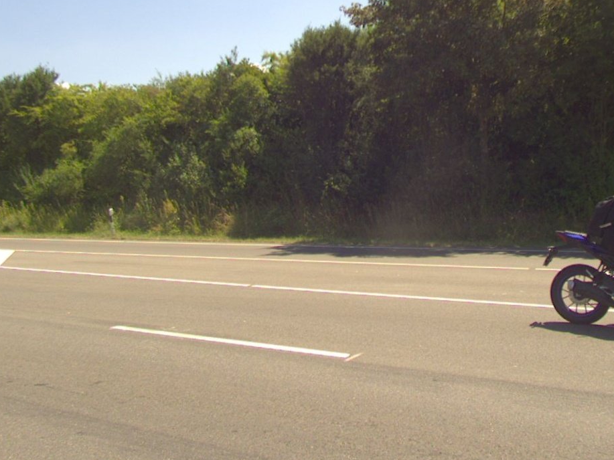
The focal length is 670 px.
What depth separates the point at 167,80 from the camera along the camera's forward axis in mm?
34390

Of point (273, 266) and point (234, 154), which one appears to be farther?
point (234, 154)

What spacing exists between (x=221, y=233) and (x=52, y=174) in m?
14.3

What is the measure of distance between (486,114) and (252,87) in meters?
10.5

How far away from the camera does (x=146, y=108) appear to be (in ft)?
95.6

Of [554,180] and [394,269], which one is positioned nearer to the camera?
[394,269]

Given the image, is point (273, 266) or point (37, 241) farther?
point (37, 241)

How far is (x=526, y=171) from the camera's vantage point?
19.2 m

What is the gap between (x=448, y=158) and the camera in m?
20.7

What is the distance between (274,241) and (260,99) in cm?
811

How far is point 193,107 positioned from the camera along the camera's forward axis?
29.8 m

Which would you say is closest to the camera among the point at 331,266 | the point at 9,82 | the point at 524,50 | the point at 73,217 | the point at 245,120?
the point at 331,266

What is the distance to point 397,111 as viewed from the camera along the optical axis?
68.2 ft

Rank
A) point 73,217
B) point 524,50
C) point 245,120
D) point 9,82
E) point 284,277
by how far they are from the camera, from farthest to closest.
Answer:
point 9,82 > point 73,217 > point 245,120 > point 524,50 > point 284,277

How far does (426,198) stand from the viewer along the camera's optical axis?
66.4 feet

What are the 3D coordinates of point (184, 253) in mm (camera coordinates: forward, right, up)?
(18543, -3328, -620)

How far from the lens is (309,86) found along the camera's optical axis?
23.0 m

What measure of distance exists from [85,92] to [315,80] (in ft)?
57.8

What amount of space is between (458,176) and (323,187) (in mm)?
4521

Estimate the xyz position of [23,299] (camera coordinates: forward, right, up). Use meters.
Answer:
(10.48, -4.31, -1.02)

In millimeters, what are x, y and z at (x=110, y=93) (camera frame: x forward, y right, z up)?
(32149, -9407, 6405)

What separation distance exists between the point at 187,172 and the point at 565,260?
71.2ft

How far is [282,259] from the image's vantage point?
15.8 metres
